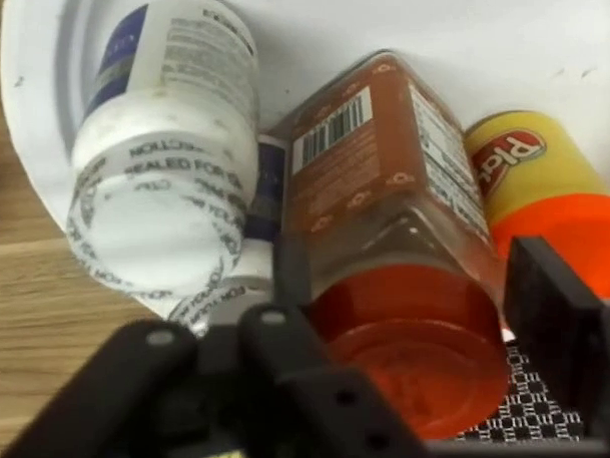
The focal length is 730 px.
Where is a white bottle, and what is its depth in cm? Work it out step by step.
Location: (164, 145)
Edge pixels: (80, 127), (256, 174)
Size in the image = √((256 − 80)² + (174 − 127)²) = 182 px
Real size ≈ 4.3 cm
Depth = focal length × real size ÷ size in the image = 730 × 4.3 ÷ 182 = 17.2 cm
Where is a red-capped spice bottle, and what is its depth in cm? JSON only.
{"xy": [382, 190], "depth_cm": 17.5}
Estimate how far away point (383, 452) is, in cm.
8.7
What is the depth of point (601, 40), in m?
0.22
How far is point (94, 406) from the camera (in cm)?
10.1
